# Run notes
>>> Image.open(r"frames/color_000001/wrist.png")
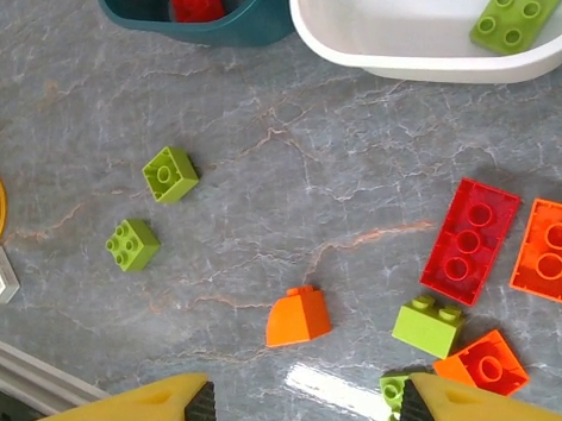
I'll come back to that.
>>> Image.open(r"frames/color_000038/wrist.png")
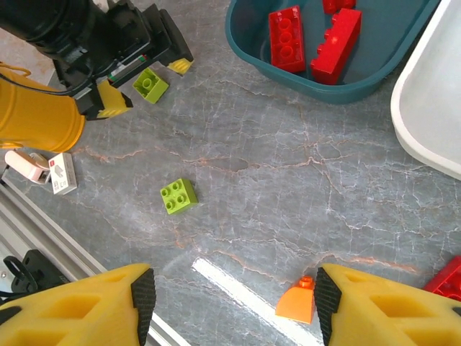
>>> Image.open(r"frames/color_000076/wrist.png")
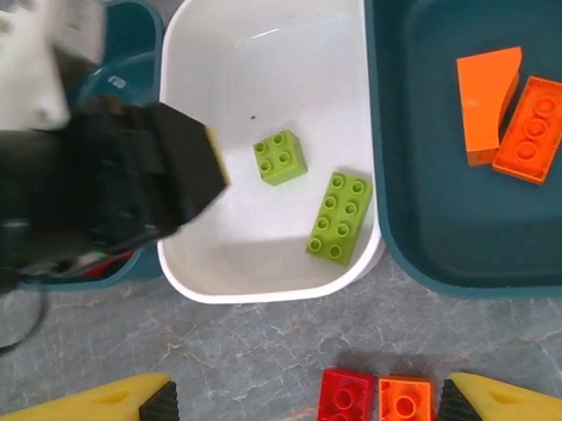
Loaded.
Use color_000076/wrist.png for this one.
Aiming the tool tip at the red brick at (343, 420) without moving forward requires 0.024 m to the right and 0.178 m down.
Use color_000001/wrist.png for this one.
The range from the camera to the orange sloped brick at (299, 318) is 0.287 m.
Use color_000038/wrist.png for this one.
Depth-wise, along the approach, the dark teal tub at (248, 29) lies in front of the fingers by 0.270 m.
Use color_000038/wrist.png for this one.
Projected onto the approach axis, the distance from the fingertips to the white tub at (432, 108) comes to 0.181 m.
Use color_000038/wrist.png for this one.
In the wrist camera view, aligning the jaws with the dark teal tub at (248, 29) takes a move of 0.016 m to the right and 0.077 m up.
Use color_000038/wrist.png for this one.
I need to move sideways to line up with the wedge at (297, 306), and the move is 0.055 m to the right.
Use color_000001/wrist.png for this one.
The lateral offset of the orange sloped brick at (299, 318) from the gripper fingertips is 0.005 m to the left.
